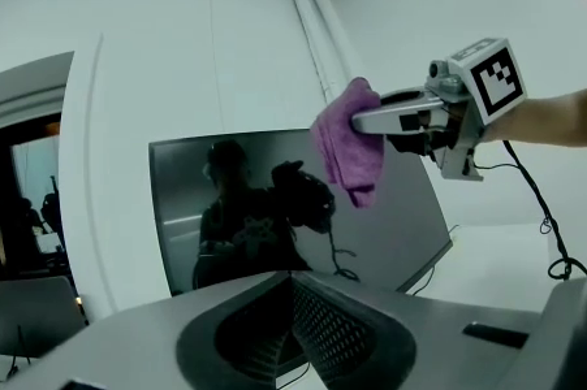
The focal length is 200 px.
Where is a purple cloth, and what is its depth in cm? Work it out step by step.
Position in the image: (353, 156)
Endpoints: (318, 146), (383, 140)
Span in pixels = √((383 − 318)² + (146 − 140)²) = 65 px
True span ≈ 8.2 cm
Depth = focal length × true span / span in pixels = 200 × 8.2 / 65 = 25.2 cm
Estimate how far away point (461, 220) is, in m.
0.773
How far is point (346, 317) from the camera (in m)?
0.071
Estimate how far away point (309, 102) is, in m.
0.905
